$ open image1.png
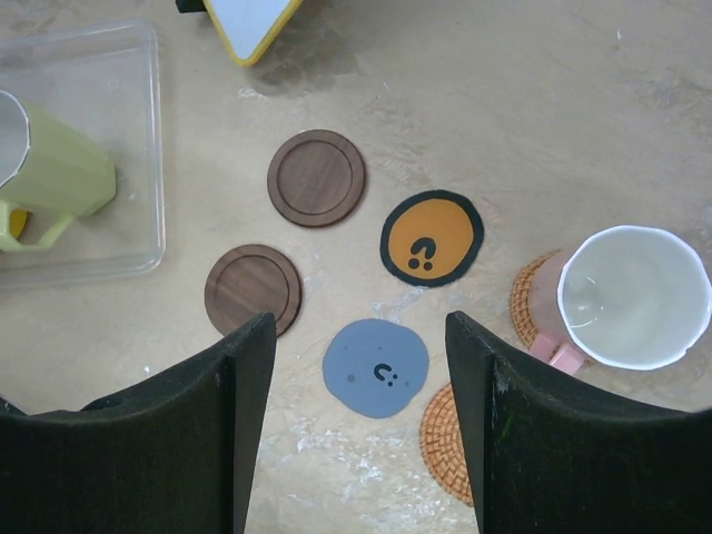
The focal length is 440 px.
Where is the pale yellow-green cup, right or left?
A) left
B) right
A) left
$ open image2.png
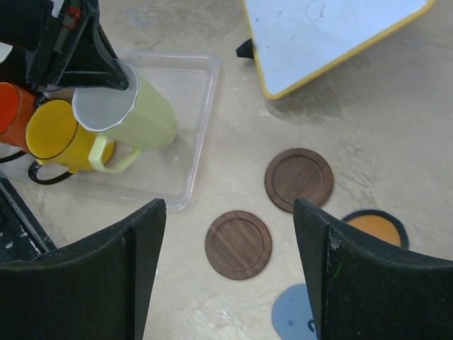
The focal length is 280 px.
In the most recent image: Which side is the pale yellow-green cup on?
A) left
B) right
A) left
